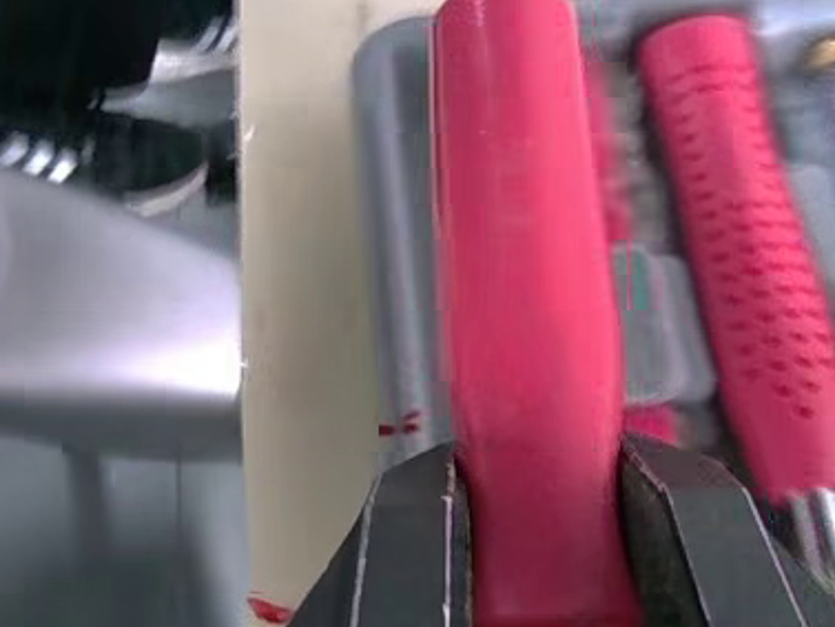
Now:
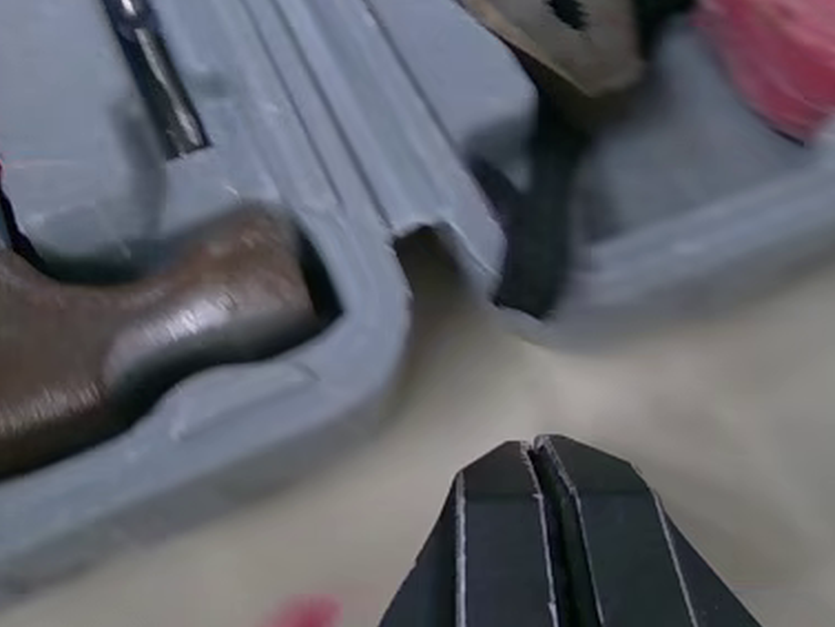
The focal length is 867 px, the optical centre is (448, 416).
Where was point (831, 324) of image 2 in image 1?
out of view
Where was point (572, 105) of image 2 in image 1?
out of view
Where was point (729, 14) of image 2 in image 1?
out of view
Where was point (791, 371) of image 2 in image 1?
out of view
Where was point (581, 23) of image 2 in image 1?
out of view
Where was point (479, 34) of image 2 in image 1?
out of view
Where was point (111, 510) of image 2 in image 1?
out of view
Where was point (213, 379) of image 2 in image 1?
out of view
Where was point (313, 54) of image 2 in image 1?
out of view
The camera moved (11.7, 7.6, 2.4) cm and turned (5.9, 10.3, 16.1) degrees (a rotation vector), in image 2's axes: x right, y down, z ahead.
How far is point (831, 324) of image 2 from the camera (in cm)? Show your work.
Same point in image 1: out of view, so can't triangulate
Depth by eye ≈ 11.3 cm
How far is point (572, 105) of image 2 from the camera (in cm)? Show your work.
Same point in image 1: out of view, so can't triangulate
Depth by eye ≈ 11.6 cm
